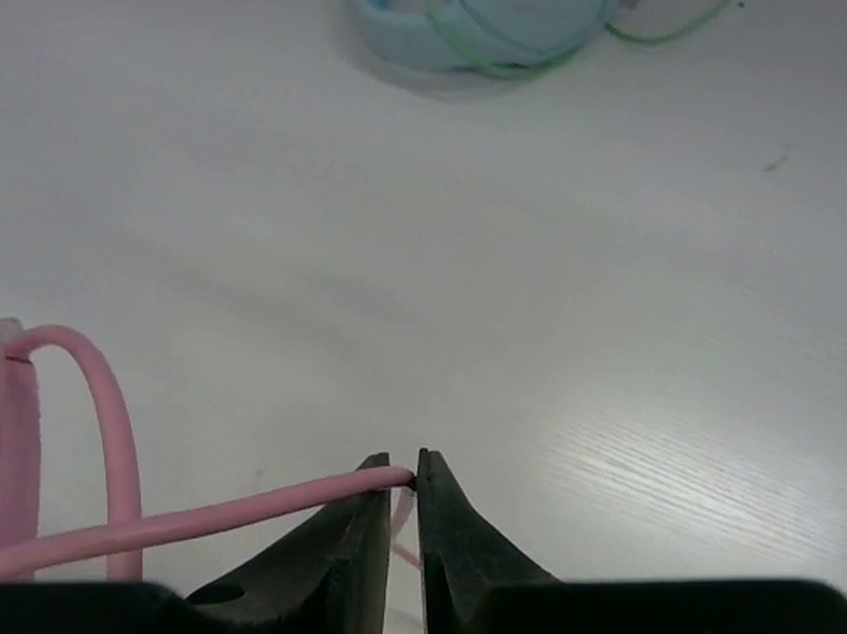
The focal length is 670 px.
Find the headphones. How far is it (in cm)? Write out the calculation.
Position in the image: (504, 20)
Edge pixels: (356, 22), (604, 22)
Span in the image = 604 - 356 = 248 px
Real span: about 17.1 cm
Depth = focal length * real span / span in the image = 670 * 17.1 / 248 = 46.2 cm
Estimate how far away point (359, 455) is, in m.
0.395
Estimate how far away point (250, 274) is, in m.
0.444
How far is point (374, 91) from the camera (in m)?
0.483
